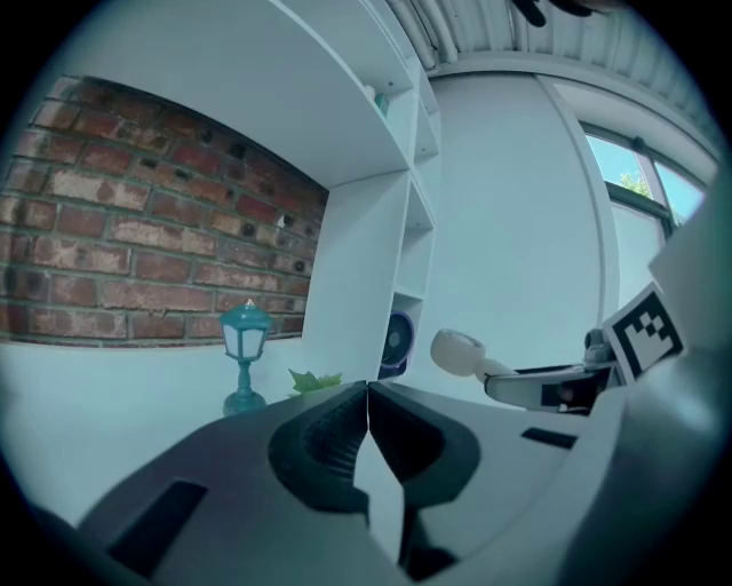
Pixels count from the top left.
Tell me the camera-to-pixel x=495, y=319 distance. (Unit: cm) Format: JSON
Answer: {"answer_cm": 51.2}
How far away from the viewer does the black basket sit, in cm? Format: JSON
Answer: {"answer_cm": null}
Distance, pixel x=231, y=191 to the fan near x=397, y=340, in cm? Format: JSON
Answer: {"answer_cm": 54.5}
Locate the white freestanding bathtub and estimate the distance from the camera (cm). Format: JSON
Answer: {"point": null, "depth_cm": null}
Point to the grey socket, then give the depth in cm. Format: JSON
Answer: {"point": null, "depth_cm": null}
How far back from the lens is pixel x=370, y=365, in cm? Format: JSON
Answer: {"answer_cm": 32.8}
